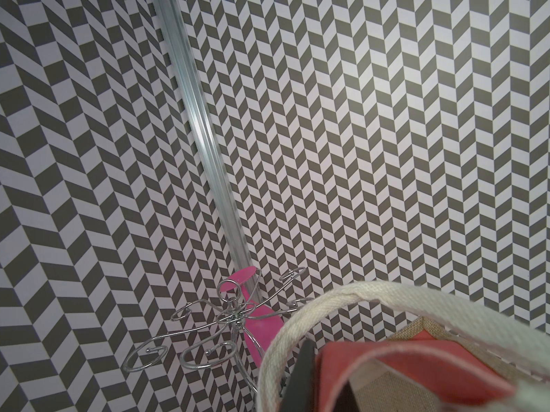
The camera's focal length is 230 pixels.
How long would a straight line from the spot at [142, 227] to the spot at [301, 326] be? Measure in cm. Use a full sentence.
The real-world distance between the spot at [142, 227] and the spot at [301, 326] is approximately 35.4 cm.
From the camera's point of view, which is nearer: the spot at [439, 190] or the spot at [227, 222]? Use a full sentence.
Of the spot at [439, 190] and the spot at [227, 222], the lower depth value goes to the spot at [439, 190].
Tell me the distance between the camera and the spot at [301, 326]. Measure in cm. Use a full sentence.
By my estimate, the spot at [301, 326] is 9.3 cm from the camera.
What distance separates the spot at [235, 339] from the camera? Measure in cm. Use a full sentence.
The distance between the lens and the spot at [235, 339] is 34.9 cm.
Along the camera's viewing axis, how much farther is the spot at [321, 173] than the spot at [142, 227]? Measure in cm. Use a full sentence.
The camera's distance to the spot at [321, 173] is greater than its distance to the spot at [142, 227] by 7.1 cm.
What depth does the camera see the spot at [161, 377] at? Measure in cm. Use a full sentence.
The spot at [161, 377] lies at roughly 36.5 cm from the camera.
